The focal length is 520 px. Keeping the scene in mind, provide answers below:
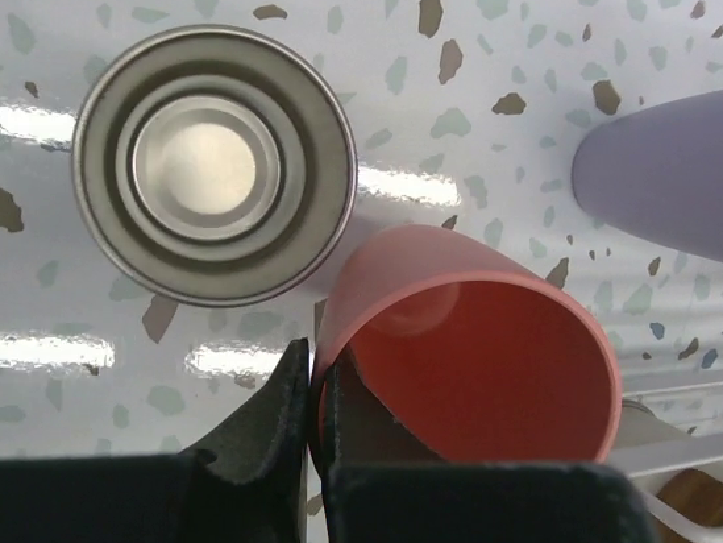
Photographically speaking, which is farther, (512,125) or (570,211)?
(570,211)

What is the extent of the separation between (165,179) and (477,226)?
15.3cm

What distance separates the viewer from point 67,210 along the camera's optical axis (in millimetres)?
203

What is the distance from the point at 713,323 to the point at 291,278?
318mm

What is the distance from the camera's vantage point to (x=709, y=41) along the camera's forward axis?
295 millimetres

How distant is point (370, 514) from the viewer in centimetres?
3.2

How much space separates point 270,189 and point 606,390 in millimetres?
157

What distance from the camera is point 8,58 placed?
0.186 meters

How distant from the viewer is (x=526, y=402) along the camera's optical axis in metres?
0.158

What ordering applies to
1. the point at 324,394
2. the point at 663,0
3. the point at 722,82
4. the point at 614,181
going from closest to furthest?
the point at 324,394 → the point at 614,181 → the point at 663,0 → the point at 722,82

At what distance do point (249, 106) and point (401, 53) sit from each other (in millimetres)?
75

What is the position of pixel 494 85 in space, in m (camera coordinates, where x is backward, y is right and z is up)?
(-0.255, 0.066, 0.093)

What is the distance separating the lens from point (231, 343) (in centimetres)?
23.6

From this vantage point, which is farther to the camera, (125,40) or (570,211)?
(570,211)

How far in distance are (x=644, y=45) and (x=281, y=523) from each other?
1.040 feet

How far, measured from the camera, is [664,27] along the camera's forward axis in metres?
0.282

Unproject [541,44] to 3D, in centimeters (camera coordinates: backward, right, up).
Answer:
(-25.9, 9.2, 11.6)

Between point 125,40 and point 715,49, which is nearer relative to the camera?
point 125,40

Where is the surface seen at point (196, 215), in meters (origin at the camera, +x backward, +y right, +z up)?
(-0.220, -0.071, 0.024)

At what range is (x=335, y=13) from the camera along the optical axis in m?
0.223

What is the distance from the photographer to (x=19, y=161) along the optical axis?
0.194 metres

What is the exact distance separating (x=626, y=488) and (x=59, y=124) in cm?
22.3

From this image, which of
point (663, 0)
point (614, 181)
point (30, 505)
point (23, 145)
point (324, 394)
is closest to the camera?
point (30, 505)
